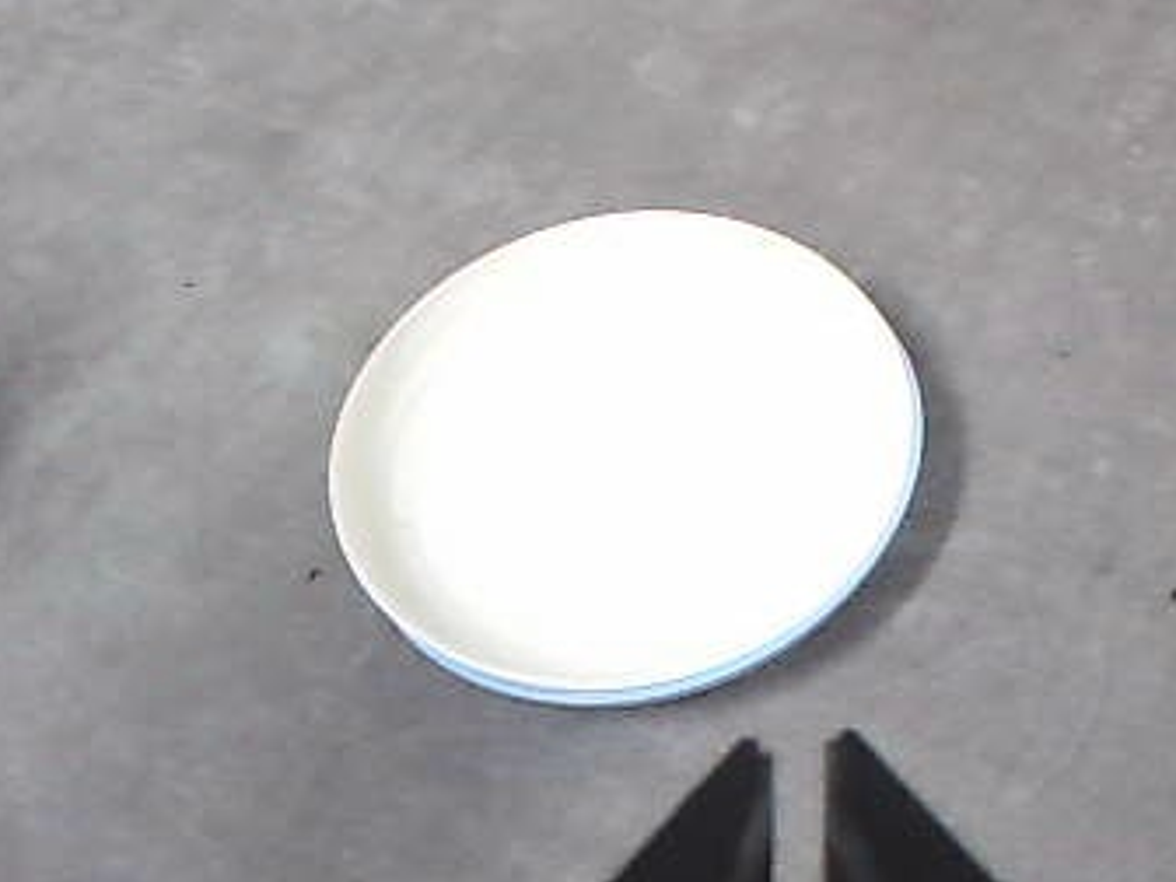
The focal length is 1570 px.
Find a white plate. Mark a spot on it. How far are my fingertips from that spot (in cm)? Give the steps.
Where the fingertips would meet: pixel (803, 790), depth ~ 12.3 cm
White plate: pixel (628, 449), depth ~ 56.0 cm
Forward = object depth - fingertip depth = 56.0 - 12.3 = 43.7 cm
Right of the fingertips ~ -5.9 cm
Down from the fingertips ~ -1.6 cm
Distance = sqrt(forward**2 + right**2 + down**2) = sqrt(43.7**2 + (-5.9)**2 + (-1.6)**2) = 44.1 cm
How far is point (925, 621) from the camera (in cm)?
50.9
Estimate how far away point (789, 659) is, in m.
0.509
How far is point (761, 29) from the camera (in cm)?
71.7
